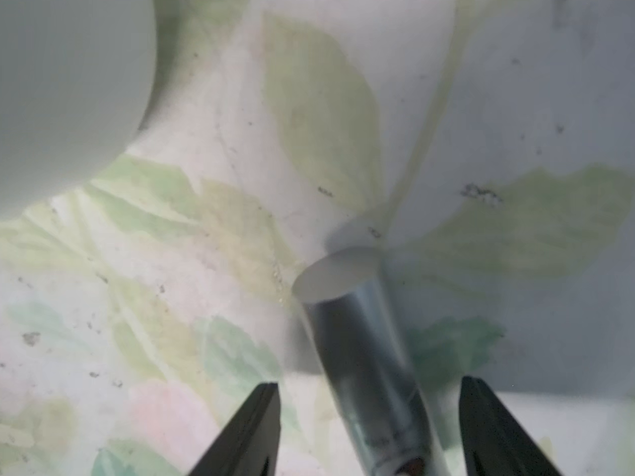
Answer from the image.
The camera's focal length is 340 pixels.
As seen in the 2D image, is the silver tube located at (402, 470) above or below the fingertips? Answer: below
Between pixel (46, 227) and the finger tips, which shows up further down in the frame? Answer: the finger tips
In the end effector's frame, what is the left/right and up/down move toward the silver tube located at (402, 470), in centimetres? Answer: 1.0 cm right, 0.4 cm down
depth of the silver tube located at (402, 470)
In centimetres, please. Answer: 8.2 cm
